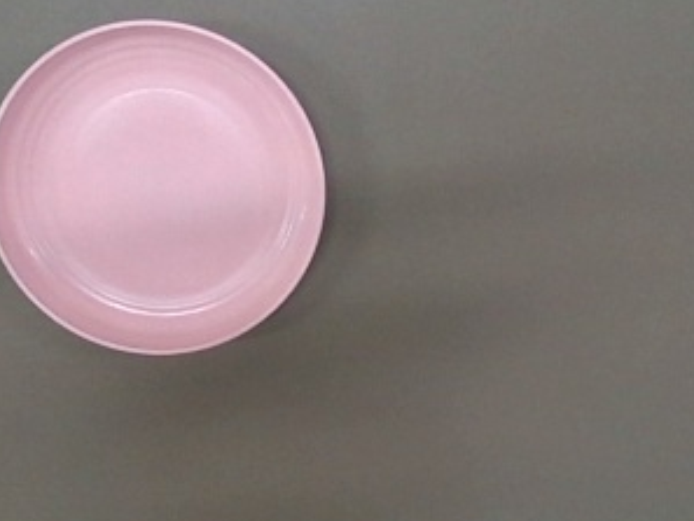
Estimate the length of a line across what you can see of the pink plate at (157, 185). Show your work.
Actual size ≈ 19.8 cm
Edges: (154, 22), (154, 353)
Size in pixels = 353 - 22 = 331 px
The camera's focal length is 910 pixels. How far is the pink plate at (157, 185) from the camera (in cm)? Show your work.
Distance from the camera = focal length × actual size / size in pixels = 910 × 19.8 / 331 = 54.4 cm
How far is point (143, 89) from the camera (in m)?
0.534
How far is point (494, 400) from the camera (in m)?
0.591
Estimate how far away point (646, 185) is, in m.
0.561
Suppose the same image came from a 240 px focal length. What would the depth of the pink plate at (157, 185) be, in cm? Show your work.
Distance from the camera = focal length × actual size / size in pixels = 240 × 19.8 / 331 = 14.4 cm
